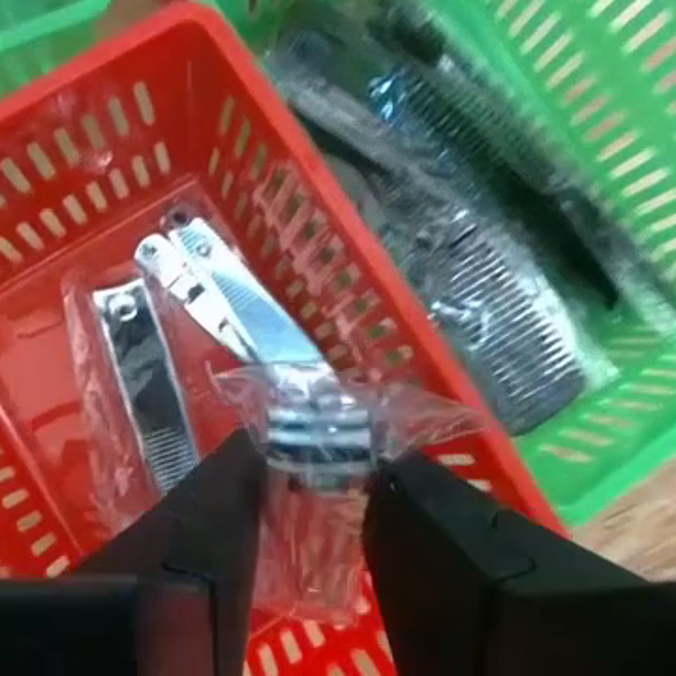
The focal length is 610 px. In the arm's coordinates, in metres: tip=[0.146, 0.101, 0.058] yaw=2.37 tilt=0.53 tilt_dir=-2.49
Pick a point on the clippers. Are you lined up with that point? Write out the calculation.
Clippers: pixel (254, 318)
Where the gripper would land: (317, 449)
Gap right in the image: about -0.007 m
Gap up in the image: about 0.037 m
Image right, in the arm's axes = (cos(yaw), sin(yaw)) = (cos(2.37), sin(2.37)) = (-0.717, 0.697)
Image up, in the arm's axes = (-sin(yaw), cos(yaw)) = (-0.697, -0.717)
Move = gap right * image right + gap up * image up = -0.007 * (-0.717, 0.697) + 0.037 * (-0.697, -0.717) = (-0.021, -0.031) m
New position = tip + move = (0.146, 0.101) + (-0.021, -0.031) = (0.125, 0.070) m
Distance to move = sqrt((-0.021)^2 + (-0.031)^2) = 0.037 m
Lined up (within 0.02 m)? 0.037 >= 0.02, so no
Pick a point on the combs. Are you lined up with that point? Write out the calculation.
Combs: pixel (481, 299)
Where the gripper would land: (317, 449)
Gap right in the image: about 0.058 m
Gap up in the image: about 0.042 m
Image right, in the arm's axes = (cos(yaw), sin(yaw)) = (cos(2.37), sin(2.37)) = (-0.717, 0.697)
Image up, in the arm's axes = (-sin(yaw), cos(yaw)) = (-0.697, -0.717)
Move = gap right * image right + gap up * image up = 0.058 * (-0.717, 0.697) + 0.042 * (-0.697, -0.717) = (-0.071, 0.010) m
New position = tip + move = (0.146, 0.101) + (-0.071, 0.010) = (0.075, 0.111) m
Distance to move = sqrt((-0.071)^2 + 0.010^2) = 0.072 m
Lined up (within 0.02 m)? 0.072 >= 0.02, so no
